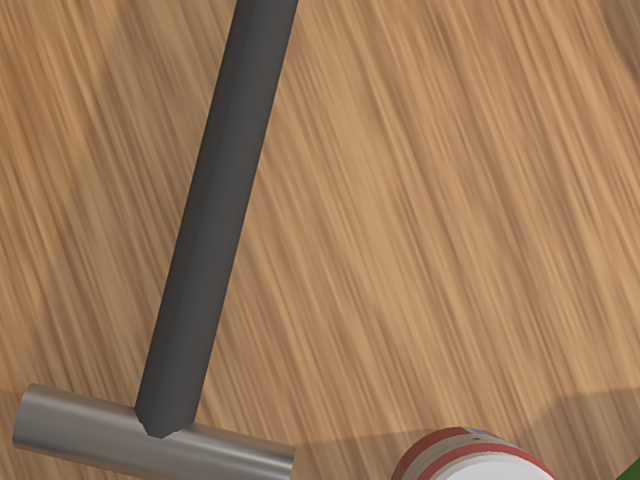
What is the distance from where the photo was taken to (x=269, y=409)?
50.1 centimetres

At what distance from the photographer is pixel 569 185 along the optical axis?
20.02 inches

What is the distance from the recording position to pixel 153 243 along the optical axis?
1.661 ft

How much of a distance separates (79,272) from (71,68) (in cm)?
8.7

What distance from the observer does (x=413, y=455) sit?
1.534 feet

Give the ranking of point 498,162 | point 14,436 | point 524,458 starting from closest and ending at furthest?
point 524,458 → point 14,436 → point 498,162

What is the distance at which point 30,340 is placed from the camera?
503mm

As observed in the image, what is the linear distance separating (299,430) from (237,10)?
0.573 ft

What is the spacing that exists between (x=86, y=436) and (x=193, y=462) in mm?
43

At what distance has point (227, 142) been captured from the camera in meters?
0.484

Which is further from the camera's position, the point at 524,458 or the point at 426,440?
the point at 426,440

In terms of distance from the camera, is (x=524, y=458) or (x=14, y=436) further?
(x=14, y=436)

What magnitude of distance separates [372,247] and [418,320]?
0.036m

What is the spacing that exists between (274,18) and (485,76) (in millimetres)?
94

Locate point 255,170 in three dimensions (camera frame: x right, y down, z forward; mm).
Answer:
(-26, -28, 494)

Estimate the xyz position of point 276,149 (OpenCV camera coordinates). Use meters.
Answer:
(-0.018, -0.038, 0.510)

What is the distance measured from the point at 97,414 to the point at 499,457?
16.6 centimetres

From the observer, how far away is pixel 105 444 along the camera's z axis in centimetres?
47.3

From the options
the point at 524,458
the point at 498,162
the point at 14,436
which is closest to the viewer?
the point at 524,458

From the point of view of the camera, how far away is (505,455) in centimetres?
40.1

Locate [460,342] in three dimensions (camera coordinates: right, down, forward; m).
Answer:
(0.059, 0.043, 0.503)

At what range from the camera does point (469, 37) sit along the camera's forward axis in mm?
513
